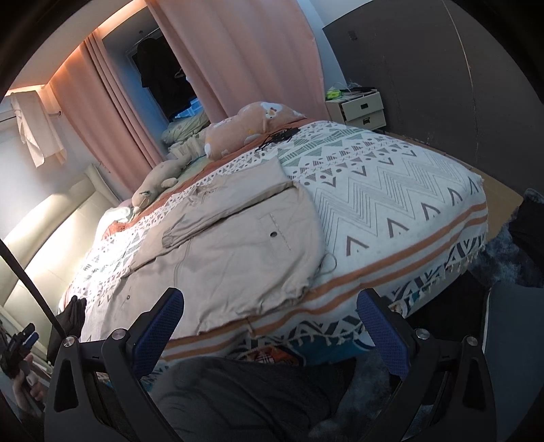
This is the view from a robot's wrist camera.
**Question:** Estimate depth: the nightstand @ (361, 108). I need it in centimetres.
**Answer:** It's about 138 centimetres away.

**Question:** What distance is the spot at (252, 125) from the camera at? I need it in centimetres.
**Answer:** Roughly 126 centimetres.

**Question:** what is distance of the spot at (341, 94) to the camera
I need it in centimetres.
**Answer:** 149 centimetres or so.

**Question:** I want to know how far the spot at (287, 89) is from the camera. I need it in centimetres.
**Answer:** The spot at (287, 89) sits about 158 centimetres away.

